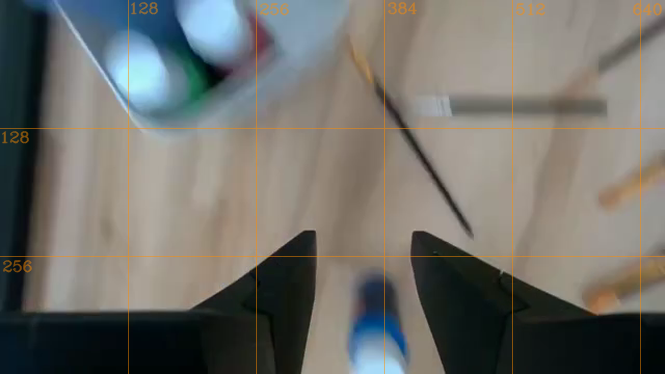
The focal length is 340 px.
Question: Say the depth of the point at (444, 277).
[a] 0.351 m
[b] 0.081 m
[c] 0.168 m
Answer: b

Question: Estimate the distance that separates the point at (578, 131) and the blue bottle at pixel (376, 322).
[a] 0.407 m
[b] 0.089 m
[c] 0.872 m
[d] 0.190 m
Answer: d

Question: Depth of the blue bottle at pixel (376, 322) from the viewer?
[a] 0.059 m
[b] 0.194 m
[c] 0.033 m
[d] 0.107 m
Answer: b

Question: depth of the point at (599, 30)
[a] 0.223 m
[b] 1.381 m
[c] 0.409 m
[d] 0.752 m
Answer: a

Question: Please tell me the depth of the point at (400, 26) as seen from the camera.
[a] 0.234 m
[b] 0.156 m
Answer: a

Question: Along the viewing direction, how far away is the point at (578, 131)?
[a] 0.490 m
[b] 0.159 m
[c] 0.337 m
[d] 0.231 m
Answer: d

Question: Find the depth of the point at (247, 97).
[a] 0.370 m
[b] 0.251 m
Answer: b

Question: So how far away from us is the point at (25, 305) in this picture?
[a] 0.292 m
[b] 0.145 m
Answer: a

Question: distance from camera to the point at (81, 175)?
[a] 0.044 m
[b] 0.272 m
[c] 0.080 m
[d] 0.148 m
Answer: b

